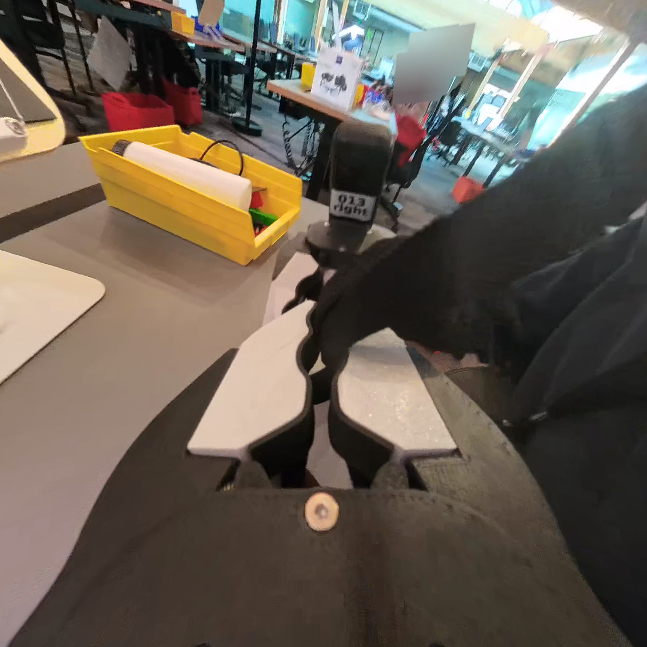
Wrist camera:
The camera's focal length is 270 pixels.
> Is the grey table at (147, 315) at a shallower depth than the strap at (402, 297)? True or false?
false
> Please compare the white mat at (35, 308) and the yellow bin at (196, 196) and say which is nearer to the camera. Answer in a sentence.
Between the yellow bin at (196, 196) and the white mat at (35, 308), the nearer to the camera turns out to be the white mat.
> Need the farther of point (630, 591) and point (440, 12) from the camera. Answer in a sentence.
Of point (630, 591) and point (440, 12), the one with the larger depth is point (440, 12).
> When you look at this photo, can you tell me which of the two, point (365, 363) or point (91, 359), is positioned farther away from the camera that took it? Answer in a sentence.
Depth comparison of point (365, 363) and point (91, 359): the farther is point (91, 359).
